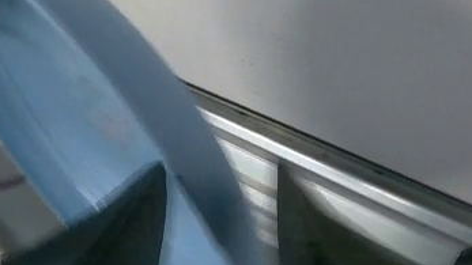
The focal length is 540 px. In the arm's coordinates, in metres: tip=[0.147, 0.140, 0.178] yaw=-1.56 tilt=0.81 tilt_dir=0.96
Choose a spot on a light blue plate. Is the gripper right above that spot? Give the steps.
Light blue plate: at (82, 101)
Where the gripper would land: (220, 170)
Offset right in the image ≈ -0.098 m
Offset up in the image ≈ -0.015 m (as if seen from straight overhead; perspective puts the point's pixel above the landing spot)
Image right, in the arm's axes = (cos(yaw), sin(yaw)) = (cos(-1.56), sin(-1.56)) = (0.011, -1.000)
Image up, in the arm's axes = (-sin(yaw), cos(yaw)) = (1.000, 0.011)
Move = offset right * image right + offset up * image up = -0.098 * (0.011, -1.000) + (-0.015) * (1.000, 0.011) = (-0.016, 0.098) m
Target = tip + move = (0.147, 0.140) + (-0.016, 0.098) = (0.131, 0.238) m
Length of the move = sqrt((-0.016)^2 + 0.098^2) = 0.099 m
Lined up (within 0.02 m)? 0.099 >= 0.02, so no
